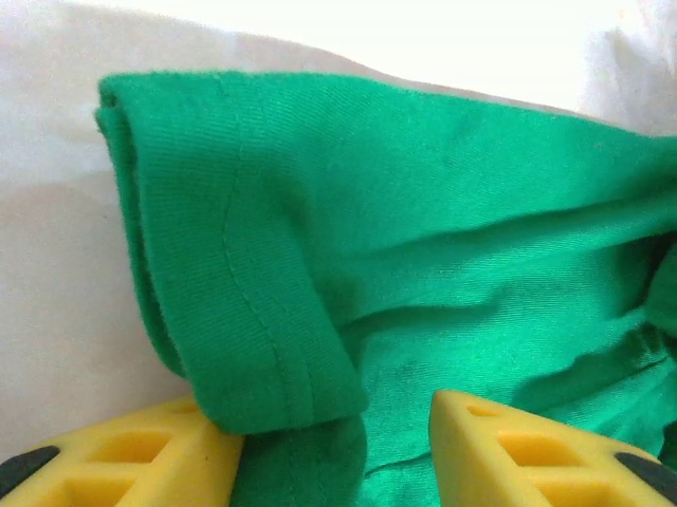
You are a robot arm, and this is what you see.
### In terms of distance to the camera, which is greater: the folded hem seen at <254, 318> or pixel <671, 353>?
pixel <671, 353>

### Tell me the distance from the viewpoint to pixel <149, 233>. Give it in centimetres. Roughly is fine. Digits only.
7

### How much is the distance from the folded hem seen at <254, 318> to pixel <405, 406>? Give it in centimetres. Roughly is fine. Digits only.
6

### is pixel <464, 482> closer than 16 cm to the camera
yes

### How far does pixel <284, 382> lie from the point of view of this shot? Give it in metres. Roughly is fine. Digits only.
0.08

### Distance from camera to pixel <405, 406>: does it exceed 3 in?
yes

